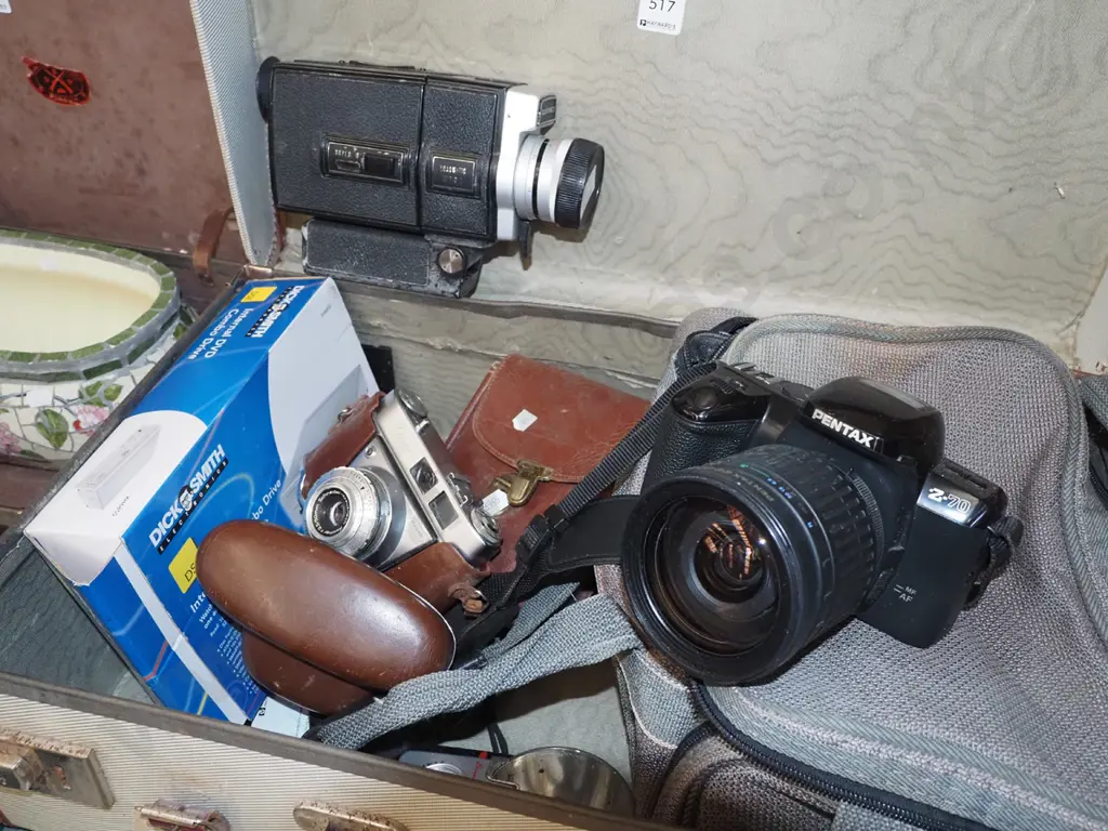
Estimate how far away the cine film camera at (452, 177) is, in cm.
61.4
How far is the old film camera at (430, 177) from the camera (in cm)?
61.4
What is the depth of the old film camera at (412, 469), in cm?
55.2
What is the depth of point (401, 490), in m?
0.513
